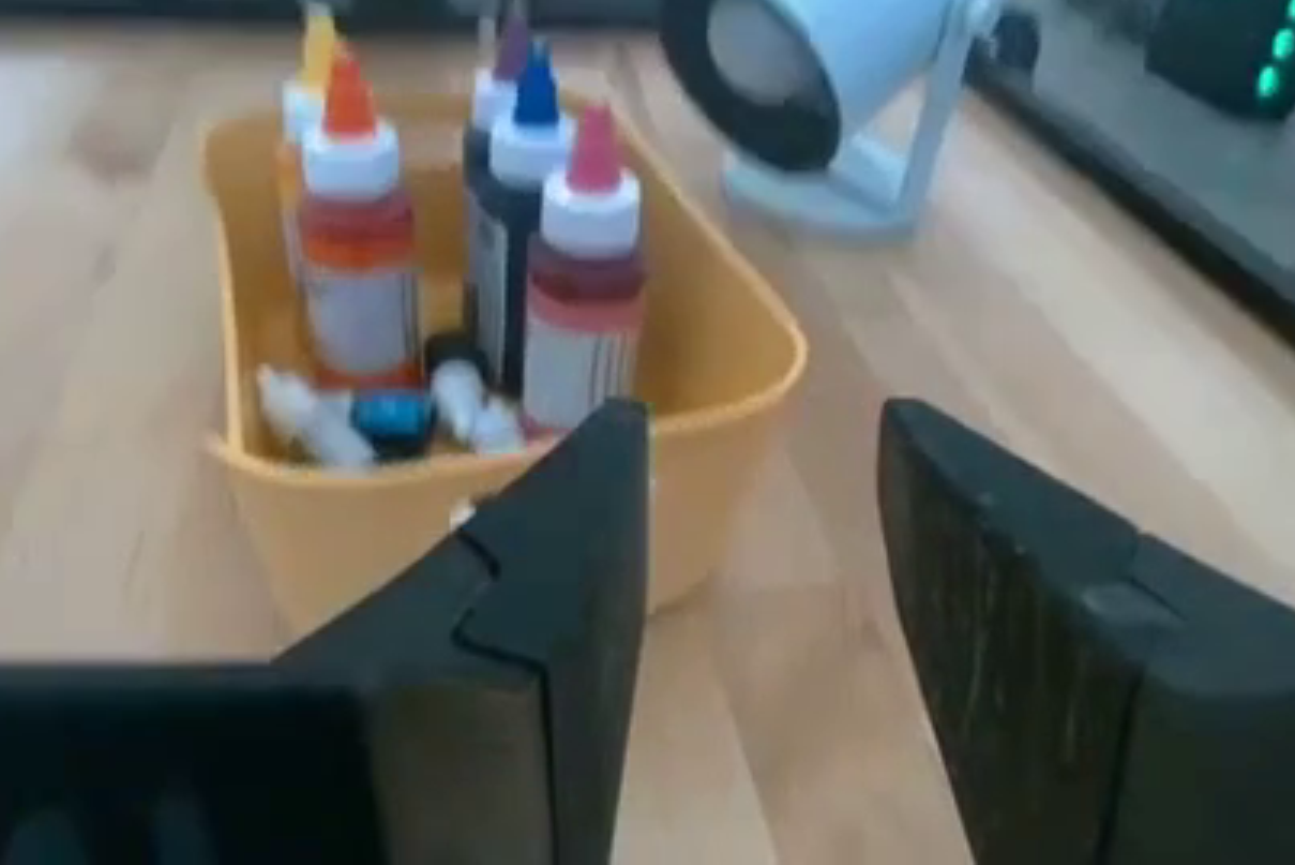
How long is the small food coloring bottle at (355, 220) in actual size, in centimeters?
About 10.4 centimeters.
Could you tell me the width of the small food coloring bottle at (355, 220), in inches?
About 1.3 inches.
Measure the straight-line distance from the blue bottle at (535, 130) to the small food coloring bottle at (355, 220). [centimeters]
About 6.1 centimeters.
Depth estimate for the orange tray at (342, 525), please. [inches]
About 8.8 inches.
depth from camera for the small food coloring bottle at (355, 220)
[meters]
About 0.308 meters.
